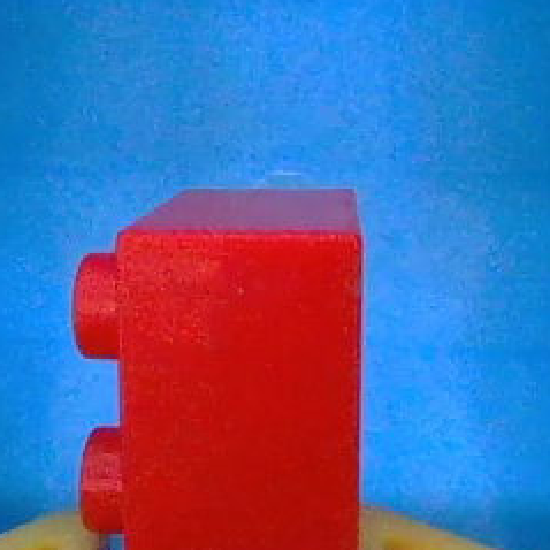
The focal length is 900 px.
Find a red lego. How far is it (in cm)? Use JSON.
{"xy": [222, 307], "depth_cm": 6.8}
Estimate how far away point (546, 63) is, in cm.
17.3
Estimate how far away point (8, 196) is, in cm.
17.4
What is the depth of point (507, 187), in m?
0.171
